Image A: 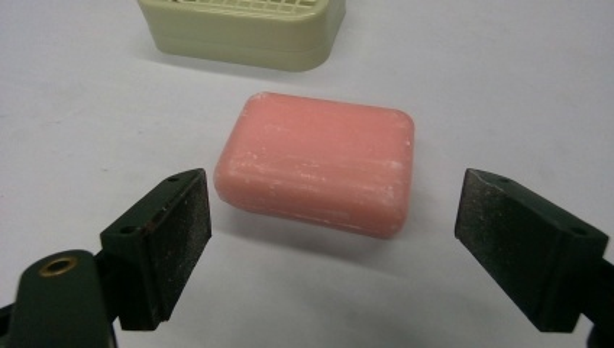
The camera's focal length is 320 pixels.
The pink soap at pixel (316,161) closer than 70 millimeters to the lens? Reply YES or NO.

NO

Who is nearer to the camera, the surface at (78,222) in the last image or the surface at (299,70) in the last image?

surface at (78,222) in the last image

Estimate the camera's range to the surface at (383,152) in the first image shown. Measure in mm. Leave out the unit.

120

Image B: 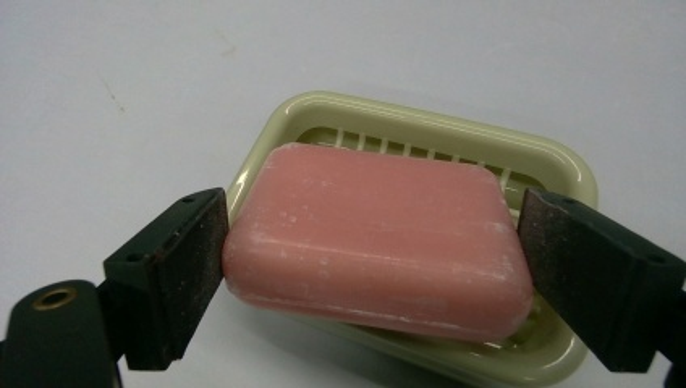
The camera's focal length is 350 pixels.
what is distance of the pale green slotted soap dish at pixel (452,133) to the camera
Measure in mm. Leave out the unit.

134

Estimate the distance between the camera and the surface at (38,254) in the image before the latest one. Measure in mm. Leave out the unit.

136

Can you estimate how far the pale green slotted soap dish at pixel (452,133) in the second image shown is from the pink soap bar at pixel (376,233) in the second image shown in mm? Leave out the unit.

72

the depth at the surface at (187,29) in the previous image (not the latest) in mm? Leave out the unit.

189

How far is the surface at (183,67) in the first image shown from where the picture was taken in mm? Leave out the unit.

200

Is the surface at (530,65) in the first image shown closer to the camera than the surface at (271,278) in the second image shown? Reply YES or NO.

NO

